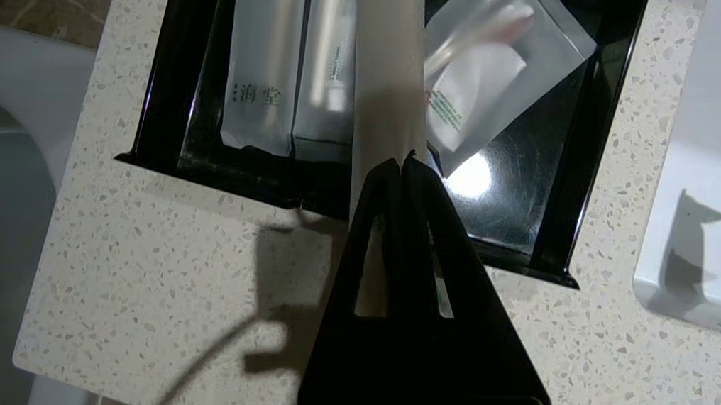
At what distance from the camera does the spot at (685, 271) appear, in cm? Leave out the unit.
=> 35.5
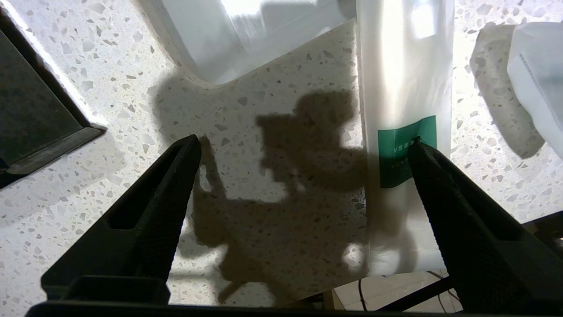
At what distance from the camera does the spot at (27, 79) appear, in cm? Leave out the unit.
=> 11.8
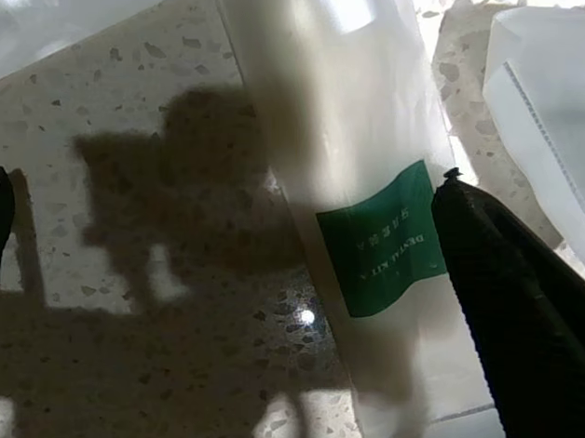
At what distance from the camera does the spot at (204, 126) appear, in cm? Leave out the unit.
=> 13.2
